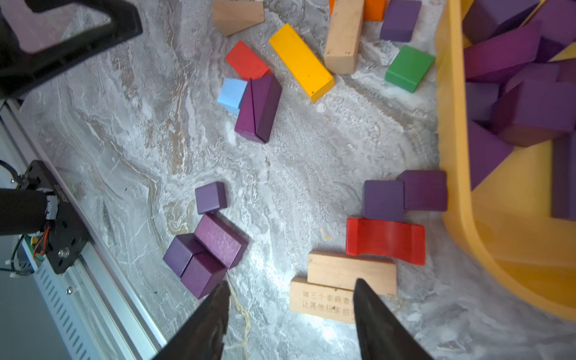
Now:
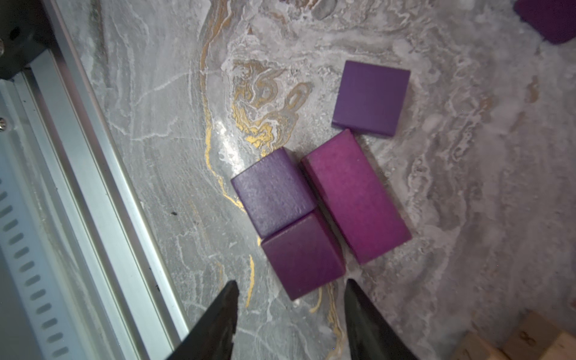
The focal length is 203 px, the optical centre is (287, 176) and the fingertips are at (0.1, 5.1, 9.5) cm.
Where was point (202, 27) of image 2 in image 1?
[147, 199]
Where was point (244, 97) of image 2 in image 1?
[170, 219]
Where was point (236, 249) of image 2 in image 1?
[187, 295]
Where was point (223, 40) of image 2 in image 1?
[157, 200]
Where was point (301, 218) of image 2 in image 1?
[190, 259]
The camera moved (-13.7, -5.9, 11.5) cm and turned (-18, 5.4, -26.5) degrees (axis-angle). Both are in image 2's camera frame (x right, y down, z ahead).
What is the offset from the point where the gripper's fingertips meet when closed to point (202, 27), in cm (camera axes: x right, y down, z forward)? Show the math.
Match in image 1: (147, 199)
Lens distortion: small
With the camera's turn undone = (147, 199) rotated by (18, -5.4, 26.5) degrees = (127, 56)
Parallax in x = 127 - 202 = -75 px
Pixels from centre = 127 - 287 = -160 px
Depth = (focal length * move right - pixels from centre * move ahead) / parallax = (203 * (-13.7) - (-160) * 11.5) / (-75) = (-2781.1 - (-1840)) / (-75) = -941.1 / (-75) = 12.5 cm
Right of the camera ≈ -5.3 cm
Down from the camera ≈ -8.6 cm
From the fingertips = (right, down, depth) - fingertips = (-5.3, -8.6, 12.5) - (0.1, 5.1, 9.5) = (-5.4, -13.7, 3.0) cm
Between the fingers? no
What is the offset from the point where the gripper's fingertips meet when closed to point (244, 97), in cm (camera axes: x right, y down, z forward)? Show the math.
Match in image 1: (170, 219)
Lens distortion: small
With the camera's turn undone = (170, 219) rotated by (18, -5.4, 26.5) degrees = (147, 91)
Parallax in x = 147 - 244 = -97 px
Pixels from centre = 147 - 287 = -140 px
Depth = (focal length * move right - pixels from centre * move ahead) / parallax = (203 * (-13.7) - (-140) * 11.5) / (-97) = (-2781.1 - (-1610)) / (-97) = -1171.1 / (-97) = 12.1 cm
Right of the camera ≈ -2.6 cm
Down from the camera ≈ -4.4 cm
From the fingertips = (right, down, depth) - fingertips = (-2.6, -4.4, 12.1) - (0.1, 5.1, 9.5) = (-2.7, -9.5, 2.6) cm
Between the fingers? no
